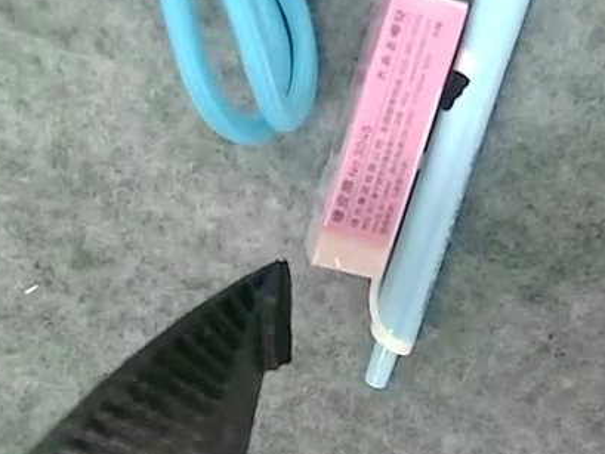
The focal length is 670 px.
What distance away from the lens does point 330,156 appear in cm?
14.6

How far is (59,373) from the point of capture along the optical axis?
160mm

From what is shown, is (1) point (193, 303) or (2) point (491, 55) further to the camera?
(1) point (193, 303)

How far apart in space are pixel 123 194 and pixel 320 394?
0.065 metres

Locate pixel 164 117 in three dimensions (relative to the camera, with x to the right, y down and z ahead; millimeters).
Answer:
(-30, -24, 145)

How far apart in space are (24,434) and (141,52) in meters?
0.093

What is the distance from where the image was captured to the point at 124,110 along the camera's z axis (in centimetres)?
14.5

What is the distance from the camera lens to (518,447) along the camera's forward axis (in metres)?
0.166

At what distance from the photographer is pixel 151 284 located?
15.5 centimetres

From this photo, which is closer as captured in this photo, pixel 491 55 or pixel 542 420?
pixel 491 55

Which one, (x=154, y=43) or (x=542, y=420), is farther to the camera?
(x=542, y=420)

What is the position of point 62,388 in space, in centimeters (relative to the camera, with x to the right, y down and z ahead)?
(-5.5, 3.7, 16.1)

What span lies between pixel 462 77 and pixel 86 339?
102 millimetres

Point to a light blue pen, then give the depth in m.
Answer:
(475, 77), 0.134 m

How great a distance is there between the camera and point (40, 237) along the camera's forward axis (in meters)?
0.152

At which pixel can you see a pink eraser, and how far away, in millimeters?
(389, 129), 132 millimeters

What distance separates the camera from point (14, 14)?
0.140 m

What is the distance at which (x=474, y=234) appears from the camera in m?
0.152

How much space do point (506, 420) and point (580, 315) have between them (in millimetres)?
32
